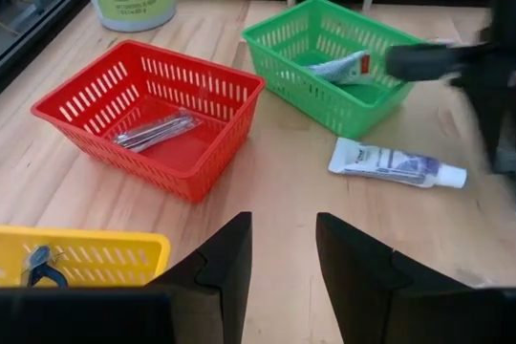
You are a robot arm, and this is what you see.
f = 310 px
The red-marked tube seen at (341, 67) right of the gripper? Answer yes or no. yes
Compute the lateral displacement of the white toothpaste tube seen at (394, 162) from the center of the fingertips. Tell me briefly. 9.9 cm right, roughly.
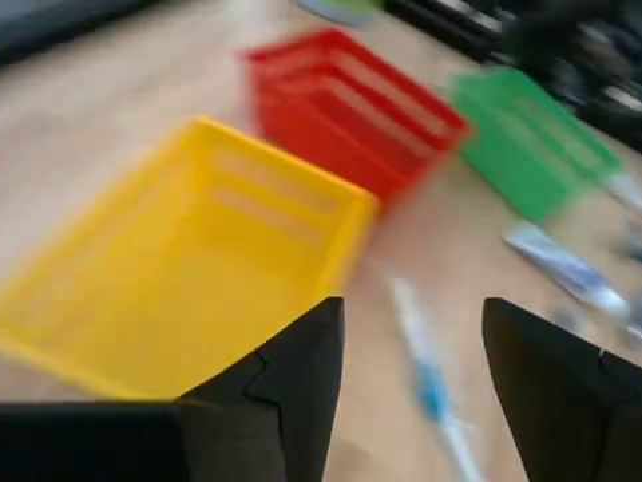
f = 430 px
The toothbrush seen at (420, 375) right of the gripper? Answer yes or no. yes
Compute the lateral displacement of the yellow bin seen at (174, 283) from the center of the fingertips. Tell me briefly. 12.2 cm left, roughly.
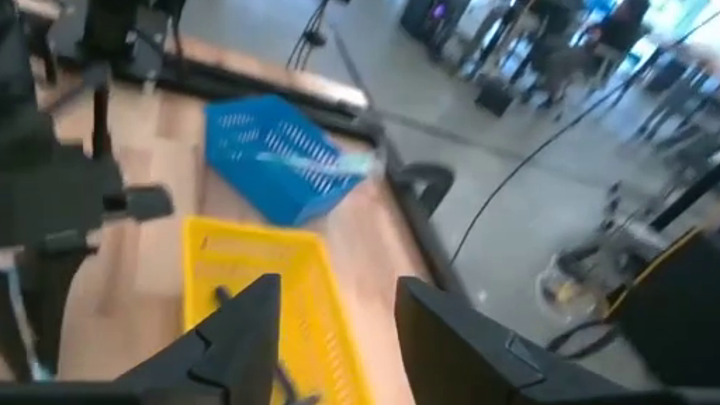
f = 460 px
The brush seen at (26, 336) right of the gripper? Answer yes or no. no
